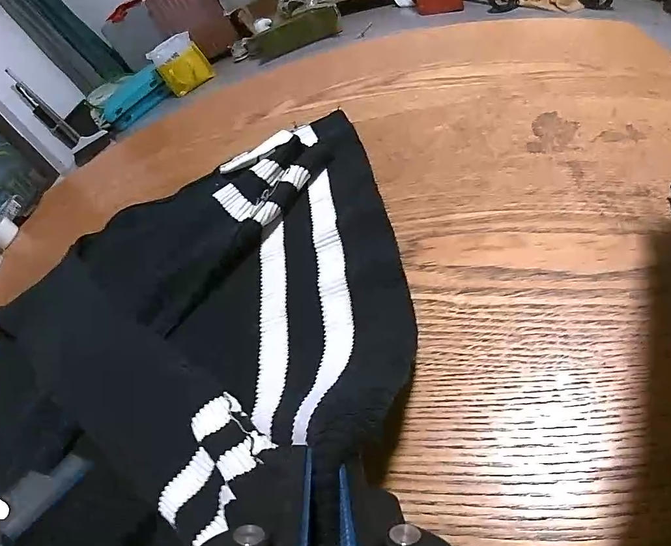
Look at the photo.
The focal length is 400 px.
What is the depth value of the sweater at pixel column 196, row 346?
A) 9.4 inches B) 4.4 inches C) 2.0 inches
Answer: A) 9.4 inches
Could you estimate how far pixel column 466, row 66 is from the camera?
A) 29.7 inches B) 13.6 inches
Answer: B) 13.6 inches
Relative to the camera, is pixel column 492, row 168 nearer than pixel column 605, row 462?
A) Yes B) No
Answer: B) No
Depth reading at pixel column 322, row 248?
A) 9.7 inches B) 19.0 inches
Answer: A) 9.7 inches
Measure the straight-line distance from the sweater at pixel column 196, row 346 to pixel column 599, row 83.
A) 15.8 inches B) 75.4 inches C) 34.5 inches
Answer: A) 15.8 inches
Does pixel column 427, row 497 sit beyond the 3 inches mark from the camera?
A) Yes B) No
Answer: A) Yes
